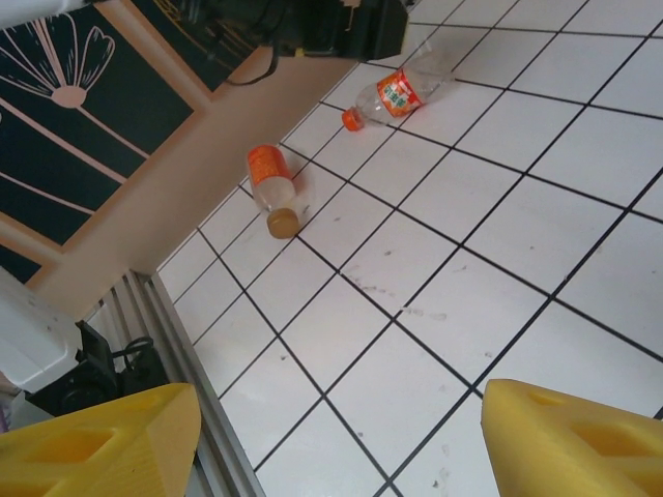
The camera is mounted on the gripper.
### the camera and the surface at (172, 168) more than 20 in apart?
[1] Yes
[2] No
[1] Yes

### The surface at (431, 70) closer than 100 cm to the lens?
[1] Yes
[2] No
[1] Yes

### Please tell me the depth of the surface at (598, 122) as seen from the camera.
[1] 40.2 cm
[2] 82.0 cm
[1] 40.2 cm

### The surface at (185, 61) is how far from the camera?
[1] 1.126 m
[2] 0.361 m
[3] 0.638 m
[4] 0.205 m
[3] 0.638 m

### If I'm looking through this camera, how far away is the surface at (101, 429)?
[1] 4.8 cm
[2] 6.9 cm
[2] 6.9 cm

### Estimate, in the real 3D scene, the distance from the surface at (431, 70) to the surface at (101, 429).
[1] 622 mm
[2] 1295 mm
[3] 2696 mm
[1] 622 mm

